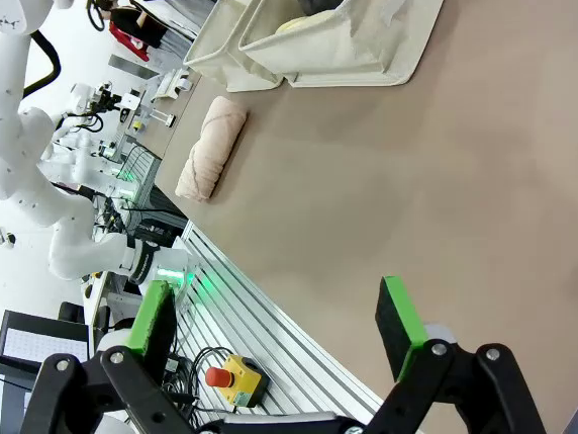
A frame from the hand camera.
Question: Is the 5 centimetres opening of the gripper too small for the cream towel near (224, 119)? Reply YES or NO.
Answer: YES.

Question: As seen in the frame, should the red button near (218, 377) be carried up or down to reach the cream towel near (224, 119)?
Answer: Up.

